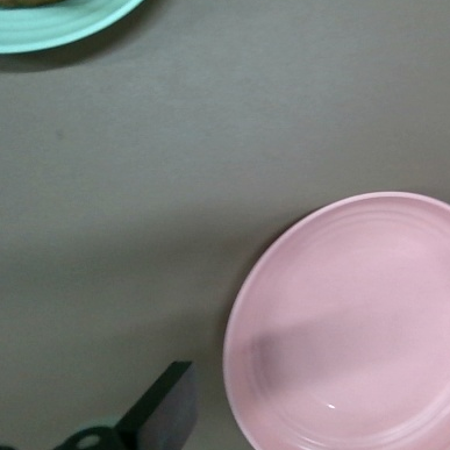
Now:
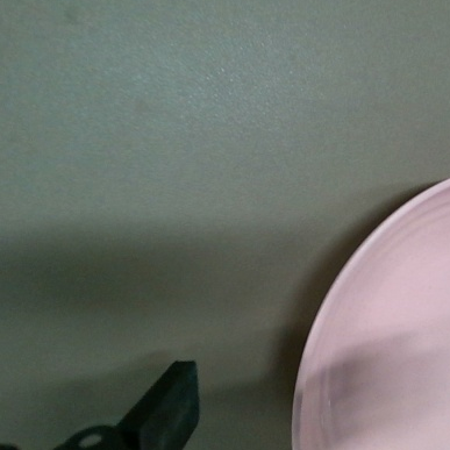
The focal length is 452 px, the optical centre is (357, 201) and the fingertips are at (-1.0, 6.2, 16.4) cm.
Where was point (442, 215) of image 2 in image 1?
[332, 229]
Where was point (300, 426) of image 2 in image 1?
[232, 382]
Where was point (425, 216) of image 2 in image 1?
[318, 231]
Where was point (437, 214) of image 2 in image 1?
[328, 228]
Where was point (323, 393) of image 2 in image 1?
[253, 358]
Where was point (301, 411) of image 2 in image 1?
[231, 371]
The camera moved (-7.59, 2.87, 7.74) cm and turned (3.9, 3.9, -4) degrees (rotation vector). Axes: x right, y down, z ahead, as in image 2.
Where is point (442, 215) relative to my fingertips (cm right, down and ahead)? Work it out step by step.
Match in image 1: (332, 229)
Lens distortion: small
Corrected for the turn = (332, 229) rotated by (-3.9, -3.9, 4) degrees = (298, 257)
Disparity in x = 298 − 442 = -144 px
Pixels from centre = 298 − 357 = -59 px
Depth = (focal length × move right − pixels from centre × move ahead) / disparity = (452 × (-7.59) − (-59) × 7.74) / (-144) = (-3430.68 − (-456.66)) / (-144) = -2974.02 / (-144) = 20.7 cm
Right of the camera = (x − centre x) × depth / focal length = (442 − 357) × 20.7 / 452 = 3.9 cm
Down from the camera = (y − centre y) × depth / focal length = (215 − 201) × 20.7 / 452 = 0.6 cm
From the fingertips = (right, down, depth) − fingertips = (3.9, 0.6, 20.7) − (-1.0, 6.2, 16.4) = (4.9, -5.6, 4.3) cm
Between the fingers? no
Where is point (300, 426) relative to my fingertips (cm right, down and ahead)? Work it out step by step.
Match in image 1: (232, 382)
Lens distortion: small
Corrected for the turn = (232, 382) rotated by (-3.9, -3.9, 4) degrees = (180, 413)
Disparity in x = 180 − 300 = -120 px
Pixels from centre = 180 − 357 = -177 px
Depth = (focal length × move right − pixels from centre × move ahead) / disparity = (452 × (-7.59) − (-177) × 7.74) / (-120) = (-3430.68 − (-1369.98)) / (-120) = -2060.7 / (-120) = 17.2 cm
Right of the camera = (x − centre x) × depth / focal length = (300 − 357) × 17.2 / 452 = -2.2 cm
Down from the camera = (y − centre y) × depth / focal length = (426 − 201) × 17.2 / 452 = 8.6 cm
From the fingertips = (right, down, depth) − fingertips = (-2.2, 8.6, 17.2) − (-1.0, 6.2, 16.4) = (-1.2, 2.4, 0.8) cm
Between the fingers? no
